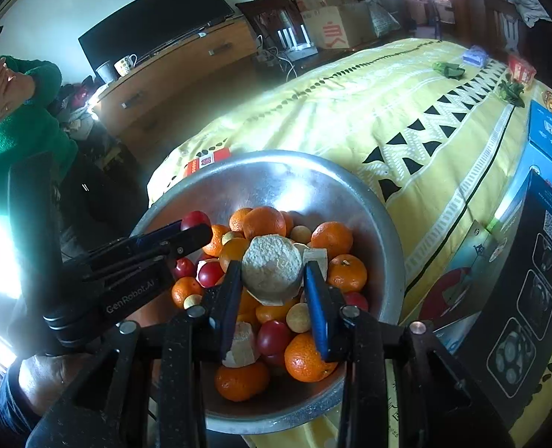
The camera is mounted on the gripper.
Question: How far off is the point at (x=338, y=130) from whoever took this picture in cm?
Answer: 37.8

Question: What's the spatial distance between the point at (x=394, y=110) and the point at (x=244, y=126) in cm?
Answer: 32.8

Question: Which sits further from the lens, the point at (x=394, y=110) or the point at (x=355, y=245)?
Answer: point at (x=394, y=110)

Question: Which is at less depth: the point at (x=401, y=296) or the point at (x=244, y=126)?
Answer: point at (x=401, y=296)

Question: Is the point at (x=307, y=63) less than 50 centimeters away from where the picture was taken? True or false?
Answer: false

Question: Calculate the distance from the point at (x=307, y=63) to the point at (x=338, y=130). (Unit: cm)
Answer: 102.8

